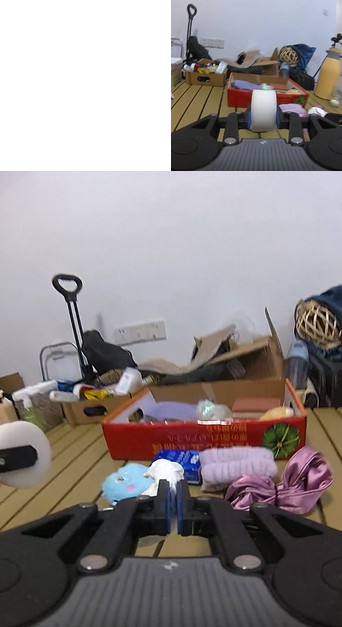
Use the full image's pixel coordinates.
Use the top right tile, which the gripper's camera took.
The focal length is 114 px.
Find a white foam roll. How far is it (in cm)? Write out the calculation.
Pixel: (264, 110)
Edge pixels: (250, 110), (276, 111)
Size in the image = √((276 - 250)² + (111 - 110)²) = 26 px
Real size ≈ 2.9 cm
Distance = focal length · real size / size in the image = 114 · 2.9 / 26 = 12.7 cm
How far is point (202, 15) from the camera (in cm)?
87.6
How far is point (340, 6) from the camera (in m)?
1.911
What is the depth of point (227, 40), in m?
1.032
